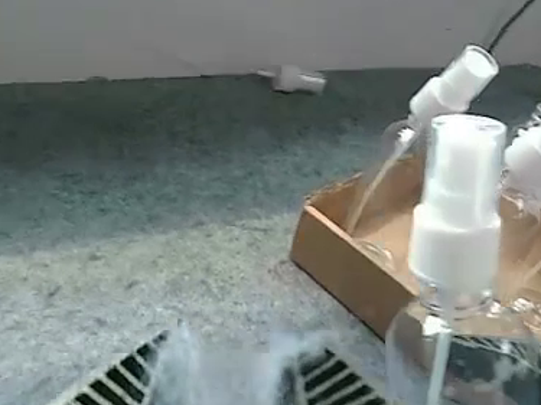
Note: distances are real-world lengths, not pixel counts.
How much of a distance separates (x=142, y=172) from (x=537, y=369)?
28.5 cm

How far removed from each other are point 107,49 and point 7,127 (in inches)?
4.08

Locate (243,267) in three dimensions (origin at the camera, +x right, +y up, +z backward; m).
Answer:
(-0.016, -0.038, -0.375)

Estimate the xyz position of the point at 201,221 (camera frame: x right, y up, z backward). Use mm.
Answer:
(-43, -12, -400)

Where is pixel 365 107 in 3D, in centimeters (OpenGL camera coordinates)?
(8.2, 8.2, -57.7)

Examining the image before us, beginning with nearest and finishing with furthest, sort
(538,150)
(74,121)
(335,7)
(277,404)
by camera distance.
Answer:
(277,404) < (538,150) < (74,121) < (335,7)

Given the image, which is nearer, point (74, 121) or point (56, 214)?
point (56, 214)

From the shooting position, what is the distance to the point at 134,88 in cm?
50.3

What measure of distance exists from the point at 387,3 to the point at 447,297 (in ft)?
1.53

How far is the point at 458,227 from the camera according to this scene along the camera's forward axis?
171 mm

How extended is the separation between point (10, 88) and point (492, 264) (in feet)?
1.26

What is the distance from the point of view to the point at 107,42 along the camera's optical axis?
483 millimetres

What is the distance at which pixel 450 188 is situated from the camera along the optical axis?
167mm

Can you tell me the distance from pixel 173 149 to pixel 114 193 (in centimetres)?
6.9

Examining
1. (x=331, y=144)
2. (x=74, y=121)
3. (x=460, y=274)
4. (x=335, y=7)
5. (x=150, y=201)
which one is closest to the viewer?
(x=460, y=274)

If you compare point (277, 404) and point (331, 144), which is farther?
point (331, 144)

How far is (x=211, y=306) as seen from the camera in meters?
0.35

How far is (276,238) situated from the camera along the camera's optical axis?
0.40 meters

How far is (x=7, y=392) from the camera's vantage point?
0.27 m

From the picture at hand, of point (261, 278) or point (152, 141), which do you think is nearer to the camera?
point (261, 278)

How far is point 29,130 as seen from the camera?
42.8 centimetres

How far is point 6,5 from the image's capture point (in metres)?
0.43

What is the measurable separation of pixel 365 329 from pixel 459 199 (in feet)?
0.68
